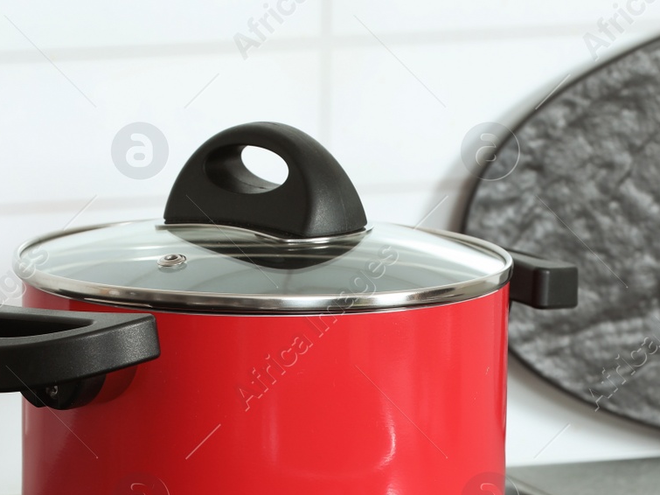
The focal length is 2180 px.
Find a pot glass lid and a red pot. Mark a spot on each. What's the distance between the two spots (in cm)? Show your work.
Pot glass lid: at (259, 266), depth ~ 91.2 cm
Red pot: at (249, 375), depth ~ 88.4 cm
Offset across the image ~ 4.5 cm
Depth offset = 91.2 - 88.4 = 2.8 cm
Straight-line distance = sqrt(offset across the image**2 + depth offset**2) = sqrt(4.5**2 + 2.8**2) = 5.3 cm
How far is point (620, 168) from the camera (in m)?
1.261
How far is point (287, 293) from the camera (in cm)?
88.3
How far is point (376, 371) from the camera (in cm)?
89.8
